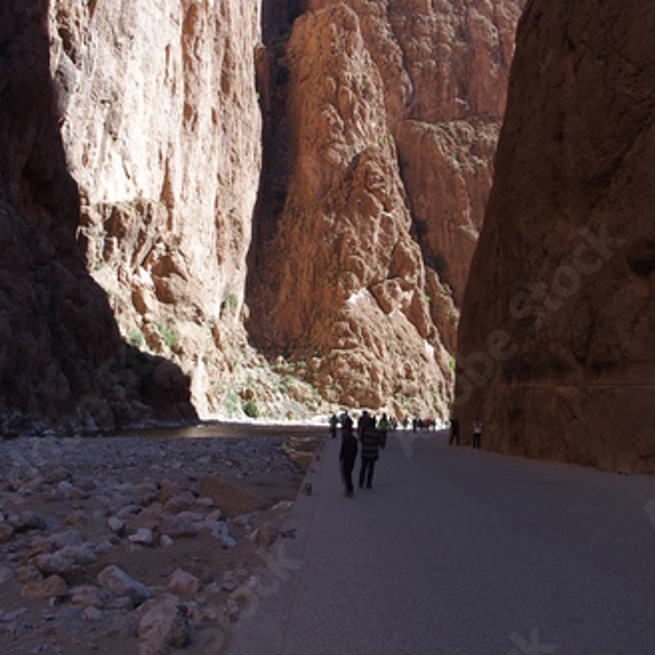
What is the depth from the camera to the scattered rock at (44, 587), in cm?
523.8
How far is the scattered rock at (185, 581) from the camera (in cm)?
556.6
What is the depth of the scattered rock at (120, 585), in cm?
533.2
